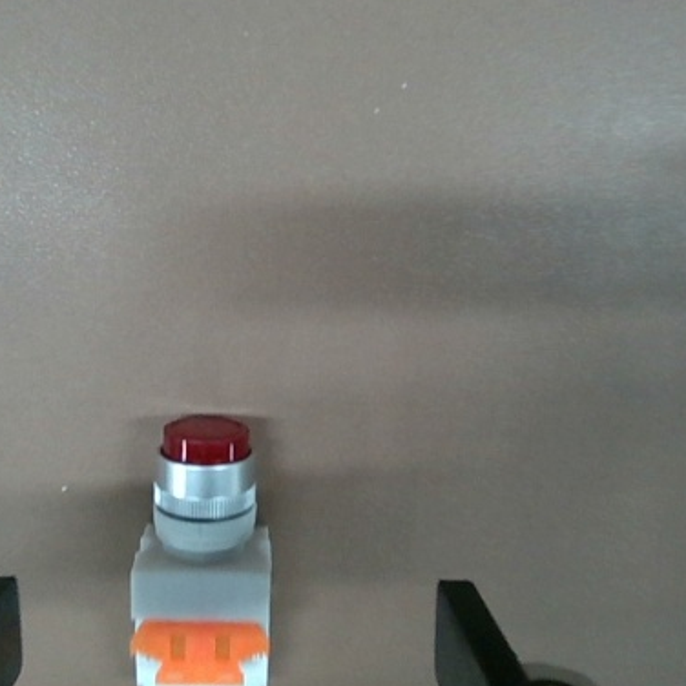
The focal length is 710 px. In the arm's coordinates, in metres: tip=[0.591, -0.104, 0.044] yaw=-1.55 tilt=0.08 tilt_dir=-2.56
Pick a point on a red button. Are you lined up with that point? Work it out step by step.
Red button: at (205, 584)
Spot straight below the gripper: (229, 577)
Offset right in the picture ≈ -0.007 m
Offset up in the picture ≈ -0.002 m
Picture right, in the arm's axes = (cos(yaw), sin(yaw)) = (cos(-1.55), sin(-1.55)) = (0.021, -1.000)
Picture up, in the arm's axes = (-sin(yaw), cos(yaw)) = (1.000, 0.021)
Move = offset right * picture right + offset up * picture up = -0.007 * (0.021, -1.000) + (-0.002) * (1.000, 0.021) = (-0.002, 0.007) m
Target = tip + move = (0.591, -0.104) + (-0.002, 0.007) = (0.589, -0.097) m
Distance to move = sqrt((-0.002)^2 + 0.007^2) = 0.007 m
Lined up (within 0.02 m)? 0.007 < 0.02, so yes
